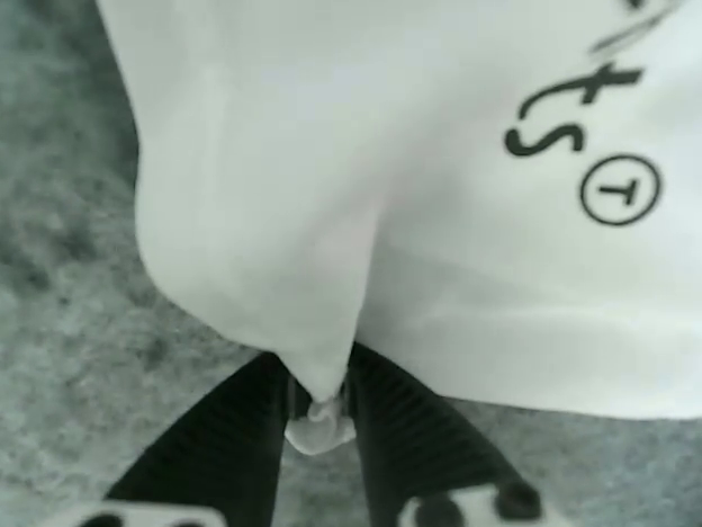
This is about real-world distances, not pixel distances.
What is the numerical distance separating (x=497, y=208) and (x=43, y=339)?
100mm

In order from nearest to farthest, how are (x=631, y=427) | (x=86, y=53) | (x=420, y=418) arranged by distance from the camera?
1. (x=86, y=53)
2. (x=420, y=418)
3. (x=631, y=427)

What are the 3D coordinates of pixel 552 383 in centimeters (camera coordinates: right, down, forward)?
(4.7, 2.8, 12.0)

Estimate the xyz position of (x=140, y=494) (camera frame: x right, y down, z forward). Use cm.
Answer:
(-3.3, 3.6, 8.0)

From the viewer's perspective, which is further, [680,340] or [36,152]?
[680,340]

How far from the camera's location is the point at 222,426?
0.315 feet

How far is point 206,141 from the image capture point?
0.281 feet

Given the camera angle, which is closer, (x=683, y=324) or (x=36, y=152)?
(x=36, y=152)

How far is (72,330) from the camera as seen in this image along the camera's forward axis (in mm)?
110

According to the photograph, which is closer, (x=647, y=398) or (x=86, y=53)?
(x=86, y=53)

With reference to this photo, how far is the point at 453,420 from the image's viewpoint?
97mm

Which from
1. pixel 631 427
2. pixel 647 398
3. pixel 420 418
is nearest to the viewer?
pixel 420 418

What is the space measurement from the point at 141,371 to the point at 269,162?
6.3 centimetres

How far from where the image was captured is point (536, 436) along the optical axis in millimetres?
143

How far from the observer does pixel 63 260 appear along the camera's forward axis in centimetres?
9.9

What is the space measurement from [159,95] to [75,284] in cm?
4.5

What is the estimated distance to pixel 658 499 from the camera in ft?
0.553

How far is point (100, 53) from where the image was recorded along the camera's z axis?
78mm

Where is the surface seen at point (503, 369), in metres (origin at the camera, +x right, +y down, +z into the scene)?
(0.035, 0.025, 0.118)

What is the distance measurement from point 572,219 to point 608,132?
17mm

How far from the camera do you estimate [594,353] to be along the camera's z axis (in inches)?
4.59

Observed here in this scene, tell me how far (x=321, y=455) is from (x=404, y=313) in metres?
0.056

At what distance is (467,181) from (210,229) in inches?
1.90
